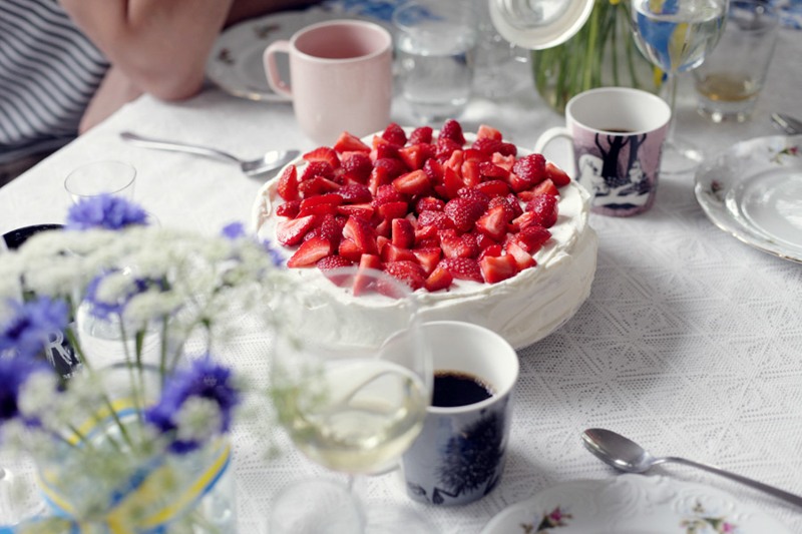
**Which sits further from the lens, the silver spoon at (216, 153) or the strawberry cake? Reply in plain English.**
The silver spoon, I'd say.

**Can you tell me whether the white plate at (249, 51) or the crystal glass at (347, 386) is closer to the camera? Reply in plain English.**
Closer: the crystal glass

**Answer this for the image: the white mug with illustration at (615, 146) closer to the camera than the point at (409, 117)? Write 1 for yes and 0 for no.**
1

